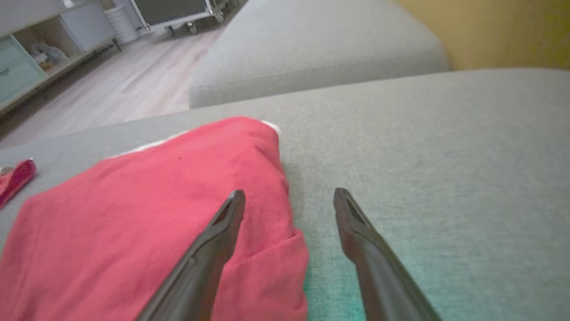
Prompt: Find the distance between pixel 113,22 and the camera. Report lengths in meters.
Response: 2.315 m

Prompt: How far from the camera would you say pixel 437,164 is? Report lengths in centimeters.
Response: 15.7 cm

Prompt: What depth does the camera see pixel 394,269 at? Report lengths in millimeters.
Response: 64 mm

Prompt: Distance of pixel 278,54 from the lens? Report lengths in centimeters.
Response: 43.9 cm

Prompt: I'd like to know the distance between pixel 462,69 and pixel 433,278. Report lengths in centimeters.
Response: 48.5 cm

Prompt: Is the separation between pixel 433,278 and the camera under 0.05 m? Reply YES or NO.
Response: NO

